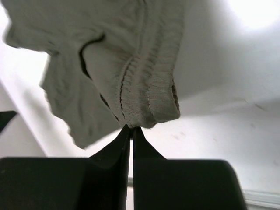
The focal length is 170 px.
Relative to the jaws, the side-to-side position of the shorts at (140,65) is six millimetres right.
